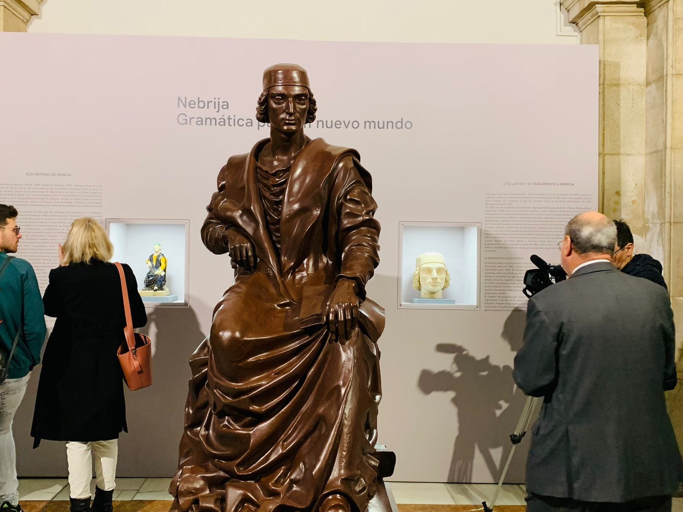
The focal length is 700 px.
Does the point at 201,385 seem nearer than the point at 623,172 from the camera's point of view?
Yes

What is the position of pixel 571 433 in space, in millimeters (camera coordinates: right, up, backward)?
(862, -667, -2668)

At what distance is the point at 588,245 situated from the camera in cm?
279

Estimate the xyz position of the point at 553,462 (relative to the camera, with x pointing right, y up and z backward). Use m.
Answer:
(0.80, -0.78, -2.68)

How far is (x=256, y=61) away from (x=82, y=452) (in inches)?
116

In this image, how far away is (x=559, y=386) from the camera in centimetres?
272

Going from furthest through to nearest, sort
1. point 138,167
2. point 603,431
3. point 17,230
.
1. point 138,167
2. point 17,230
3. point 603,431

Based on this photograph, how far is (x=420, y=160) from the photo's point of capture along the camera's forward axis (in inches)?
206

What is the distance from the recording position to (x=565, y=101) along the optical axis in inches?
207

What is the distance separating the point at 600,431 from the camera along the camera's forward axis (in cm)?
264

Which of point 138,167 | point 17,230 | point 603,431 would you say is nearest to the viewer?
point 603,431

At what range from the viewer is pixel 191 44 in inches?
202

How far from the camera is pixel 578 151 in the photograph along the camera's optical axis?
528 cm

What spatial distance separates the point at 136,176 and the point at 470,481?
11.0 ft

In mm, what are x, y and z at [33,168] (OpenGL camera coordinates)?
(-2248, 641, -5076)

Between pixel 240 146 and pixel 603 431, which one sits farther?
pixel 240 146

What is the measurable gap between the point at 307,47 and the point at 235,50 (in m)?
0.53

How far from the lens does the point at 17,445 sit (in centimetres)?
515

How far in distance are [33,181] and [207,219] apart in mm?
2330

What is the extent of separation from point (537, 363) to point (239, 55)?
3430 millimetres

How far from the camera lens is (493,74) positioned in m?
5.24

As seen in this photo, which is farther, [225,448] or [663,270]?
[663,270]

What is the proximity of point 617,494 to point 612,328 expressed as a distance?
2.00ft
